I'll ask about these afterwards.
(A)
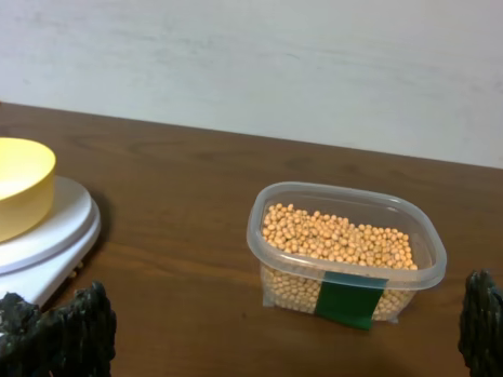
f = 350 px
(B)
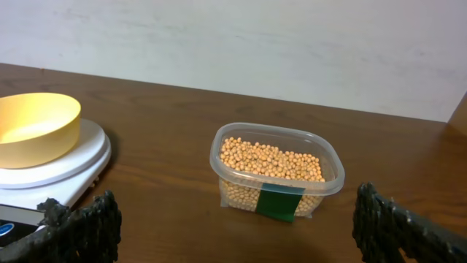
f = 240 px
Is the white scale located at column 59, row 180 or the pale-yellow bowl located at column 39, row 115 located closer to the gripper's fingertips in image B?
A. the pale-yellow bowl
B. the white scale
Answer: B. the white scale
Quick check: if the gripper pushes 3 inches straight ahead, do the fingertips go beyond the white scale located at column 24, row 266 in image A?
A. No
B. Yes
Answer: A. No
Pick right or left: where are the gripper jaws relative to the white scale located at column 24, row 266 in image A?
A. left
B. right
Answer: B. right
